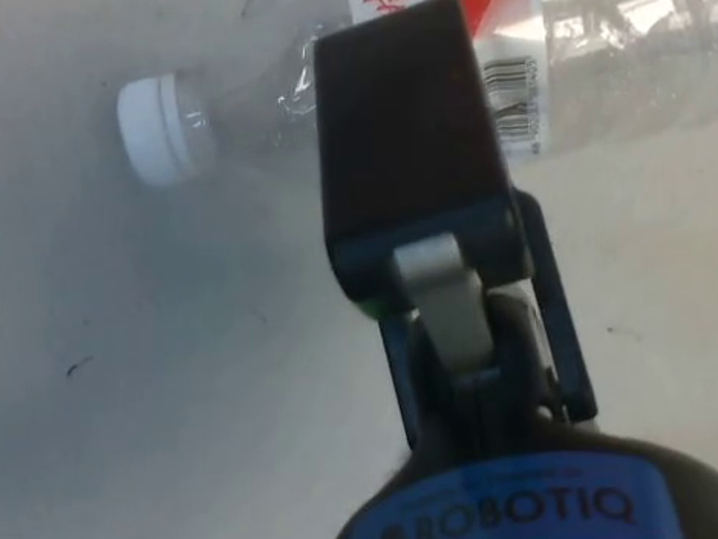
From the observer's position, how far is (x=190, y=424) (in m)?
0.408

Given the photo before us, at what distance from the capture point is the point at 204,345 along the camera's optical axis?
38.0 cm

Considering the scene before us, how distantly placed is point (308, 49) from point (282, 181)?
8.4 centimetres

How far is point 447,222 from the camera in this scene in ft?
0.471

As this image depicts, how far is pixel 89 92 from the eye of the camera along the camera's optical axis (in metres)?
0.307

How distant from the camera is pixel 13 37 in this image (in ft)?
0.962

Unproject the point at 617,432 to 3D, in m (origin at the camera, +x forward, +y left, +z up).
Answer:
(0.440, -0.122, -0.077)

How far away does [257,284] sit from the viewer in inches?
14.28

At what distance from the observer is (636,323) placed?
397mm

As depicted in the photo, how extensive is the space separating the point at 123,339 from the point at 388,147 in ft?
0.823

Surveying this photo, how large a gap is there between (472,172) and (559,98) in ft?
0.405

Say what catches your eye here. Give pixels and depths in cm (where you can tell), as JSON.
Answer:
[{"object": "cap", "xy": [158, 127], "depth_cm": 27.1}, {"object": "bottle", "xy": [672, 28], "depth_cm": 25.2}, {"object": "label", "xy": [472, 22]}]

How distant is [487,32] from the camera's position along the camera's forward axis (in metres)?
0.247

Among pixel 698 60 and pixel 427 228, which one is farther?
pixel 698 60

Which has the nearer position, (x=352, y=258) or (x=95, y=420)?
(x=352, y=258)

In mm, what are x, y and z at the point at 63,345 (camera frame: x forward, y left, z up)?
(373, 118, -30)

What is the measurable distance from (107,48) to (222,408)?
6.63 inches

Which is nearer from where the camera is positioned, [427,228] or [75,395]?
[427,228]
